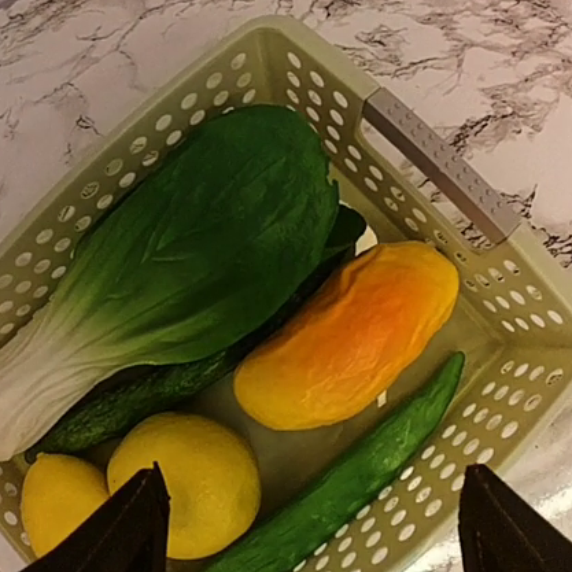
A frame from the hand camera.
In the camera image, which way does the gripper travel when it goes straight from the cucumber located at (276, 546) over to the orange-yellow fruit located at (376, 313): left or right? Right
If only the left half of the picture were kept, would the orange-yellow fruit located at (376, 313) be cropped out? Yes
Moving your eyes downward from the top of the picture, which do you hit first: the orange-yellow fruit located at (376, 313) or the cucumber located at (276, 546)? The orange-yellow fruit
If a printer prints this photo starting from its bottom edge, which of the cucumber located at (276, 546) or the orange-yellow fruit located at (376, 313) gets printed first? The cucumber
